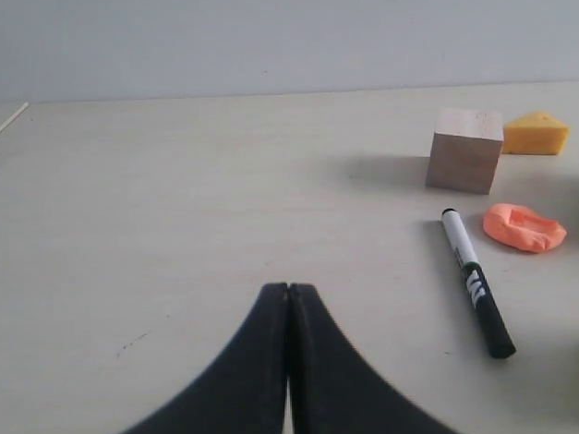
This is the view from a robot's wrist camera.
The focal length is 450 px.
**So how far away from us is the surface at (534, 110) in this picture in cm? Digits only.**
59.1

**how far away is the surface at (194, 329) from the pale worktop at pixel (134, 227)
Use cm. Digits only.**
14.0

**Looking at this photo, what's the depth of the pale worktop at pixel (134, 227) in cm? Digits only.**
42.5

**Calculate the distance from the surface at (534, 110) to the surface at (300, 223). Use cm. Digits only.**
38.0

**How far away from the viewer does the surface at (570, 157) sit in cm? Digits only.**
49.8

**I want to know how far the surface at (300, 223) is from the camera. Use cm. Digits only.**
42.1

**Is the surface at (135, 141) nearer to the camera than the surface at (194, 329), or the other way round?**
surface at (194, 329)

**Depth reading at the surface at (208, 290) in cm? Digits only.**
36.0

